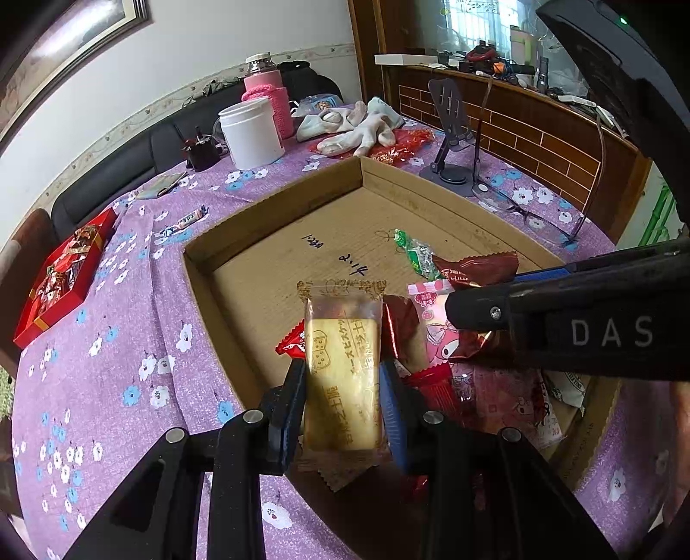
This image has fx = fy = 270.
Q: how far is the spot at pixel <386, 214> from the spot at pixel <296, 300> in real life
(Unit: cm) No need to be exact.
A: 12 cm
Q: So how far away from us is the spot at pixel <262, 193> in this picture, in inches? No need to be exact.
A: 12 in
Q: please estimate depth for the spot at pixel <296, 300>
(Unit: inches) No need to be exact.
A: 8 in
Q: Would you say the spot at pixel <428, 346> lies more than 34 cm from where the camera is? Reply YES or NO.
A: NO
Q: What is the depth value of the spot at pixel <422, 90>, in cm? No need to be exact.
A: 84 cm
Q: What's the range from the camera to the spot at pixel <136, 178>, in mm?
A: 971 mm
